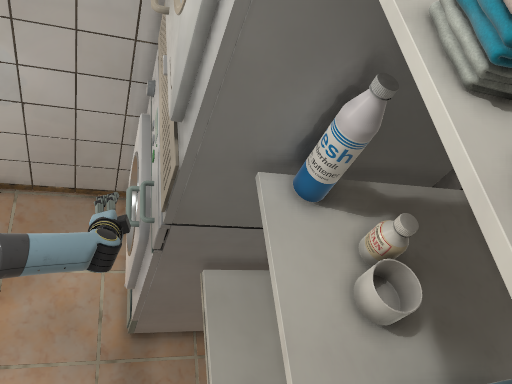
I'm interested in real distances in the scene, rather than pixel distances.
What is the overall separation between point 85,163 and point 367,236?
1325 mm

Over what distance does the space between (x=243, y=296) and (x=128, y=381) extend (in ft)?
2.33

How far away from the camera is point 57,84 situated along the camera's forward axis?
1419 mm

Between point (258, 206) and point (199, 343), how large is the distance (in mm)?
954

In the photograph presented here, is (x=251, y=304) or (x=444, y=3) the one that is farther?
(x=251, y=304)

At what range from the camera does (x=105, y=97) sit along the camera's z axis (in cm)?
149.1

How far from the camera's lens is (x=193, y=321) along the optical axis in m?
1.64

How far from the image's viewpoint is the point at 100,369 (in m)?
1.58

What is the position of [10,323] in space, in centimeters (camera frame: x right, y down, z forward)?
(-85.8, 46.0, 157.0)

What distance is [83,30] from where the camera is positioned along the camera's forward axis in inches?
49.98

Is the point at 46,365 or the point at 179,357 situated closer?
the point at 46,365

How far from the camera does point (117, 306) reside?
1719mm

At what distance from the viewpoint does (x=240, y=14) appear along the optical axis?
0.58 m

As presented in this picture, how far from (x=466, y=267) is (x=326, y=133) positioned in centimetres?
40.5

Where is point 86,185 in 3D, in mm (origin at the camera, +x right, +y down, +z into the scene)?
(-714, -27, 1892)

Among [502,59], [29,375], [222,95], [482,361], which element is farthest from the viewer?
[29,375]

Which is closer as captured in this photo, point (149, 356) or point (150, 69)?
point (150, 69)

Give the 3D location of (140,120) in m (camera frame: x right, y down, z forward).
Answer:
(-0.364, -0.226, 1.417)

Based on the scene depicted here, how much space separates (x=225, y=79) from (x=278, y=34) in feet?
0.35

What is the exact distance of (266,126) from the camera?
0.77 meters

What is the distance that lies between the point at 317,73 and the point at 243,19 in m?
0.15

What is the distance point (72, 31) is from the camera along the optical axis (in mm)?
1267

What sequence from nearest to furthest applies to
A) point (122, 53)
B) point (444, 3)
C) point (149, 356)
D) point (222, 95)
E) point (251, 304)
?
point (444, 3)
point (222, 95)
point (251, 304)
point (122, 53)
point (149, 356)
